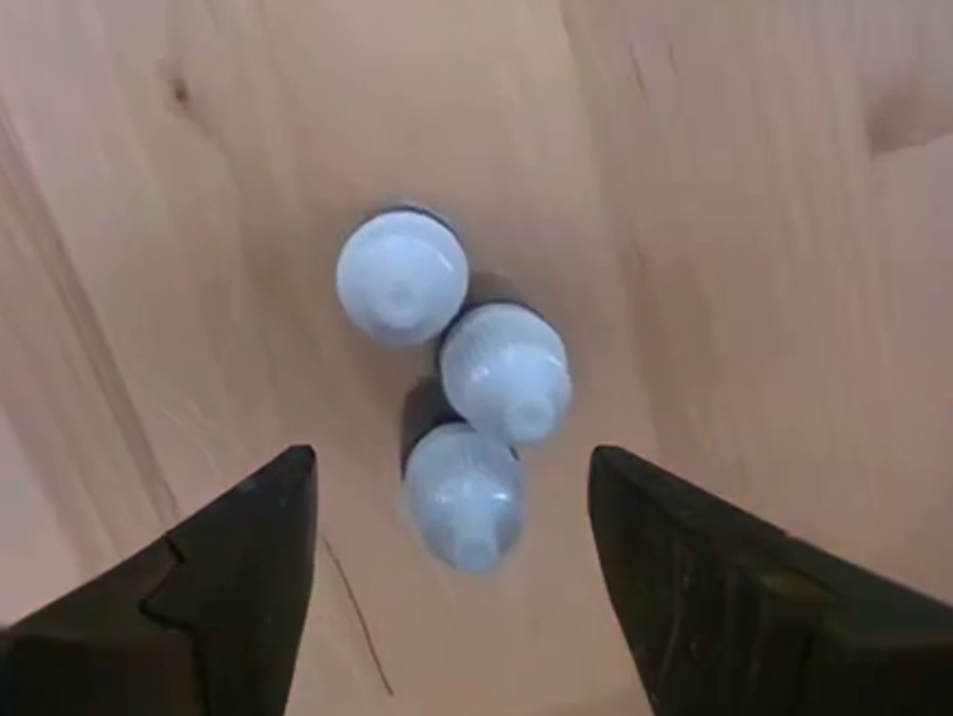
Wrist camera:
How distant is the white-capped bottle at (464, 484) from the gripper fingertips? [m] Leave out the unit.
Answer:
0.006
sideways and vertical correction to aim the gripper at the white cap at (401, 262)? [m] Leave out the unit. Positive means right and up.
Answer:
[-0.010, +0.036]
